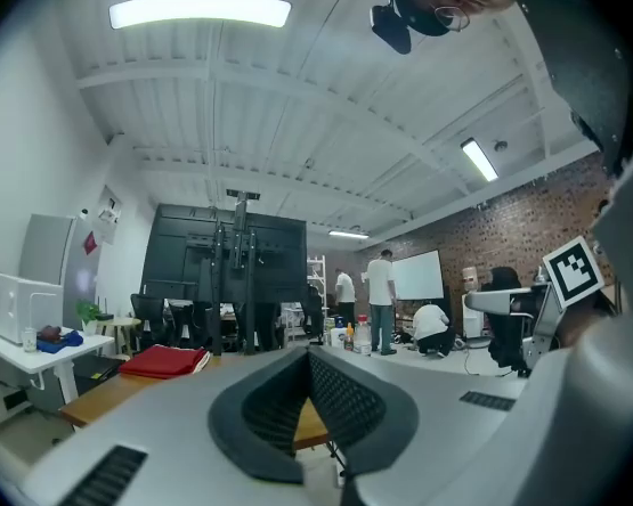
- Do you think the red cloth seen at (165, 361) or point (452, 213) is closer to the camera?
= red cloth seen at (165, 361)
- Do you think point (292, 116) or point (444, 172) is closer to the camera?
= point (292, 116)
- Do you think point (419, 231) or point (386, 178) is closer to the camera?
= point (386, 178)
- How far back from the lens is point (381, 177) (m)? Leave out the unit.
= 2.92
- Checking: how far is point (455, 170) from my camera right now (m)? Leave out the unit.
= 2.52
